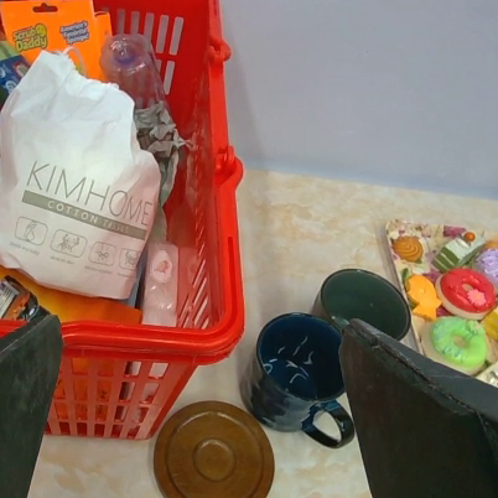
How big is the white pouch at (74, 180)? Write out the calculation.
True span ≈ 16.0 cm
Edges: (52, 286), (95, 81)
Span in the image = √((95 - 52)² + (286 - 81)²) = 209 px
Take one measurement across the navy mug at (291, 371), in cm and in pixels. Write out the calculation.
True span ≈ 10.9 cm
Edges: (283, 314), (300, 430)
Span in the image = √((300 - 283)² + (430 - 314)²) = 117 px
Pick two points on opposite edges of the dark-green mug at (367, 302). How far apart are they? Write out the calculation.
True span ≈ 9.2 cm
Edges: (318, 293), (409, 310)
Span in the image = √((409 - 318)² + (310 - 293)²) = 93 px
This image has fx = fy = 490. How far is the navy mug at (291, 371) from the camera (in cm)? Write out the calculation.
Distance = focal length · true span / span in the image = 490 · 10.9 / 117 = 45.6 cm
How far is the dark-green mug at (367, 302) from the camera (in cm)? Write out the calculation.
Distance = focal length · true span / span in the image = 490 · 9.2 / 93 = 48.5 cm
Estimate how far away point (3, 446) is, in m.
0.108
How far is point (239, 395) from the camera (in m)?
0.485
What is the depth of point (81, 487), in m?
0.412
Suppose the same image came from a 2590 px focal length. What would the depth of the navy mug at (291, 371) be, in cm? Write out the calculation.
Distance = focal length · true span / span in the image = 2590 · 10.9 / 117 = 241.3 cm
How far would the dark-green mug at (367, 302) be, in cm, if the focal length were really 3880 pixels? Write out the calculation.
Distance = focal length · true span / span in the image = 3880 · 9.2 / 93 = 383.8 cm
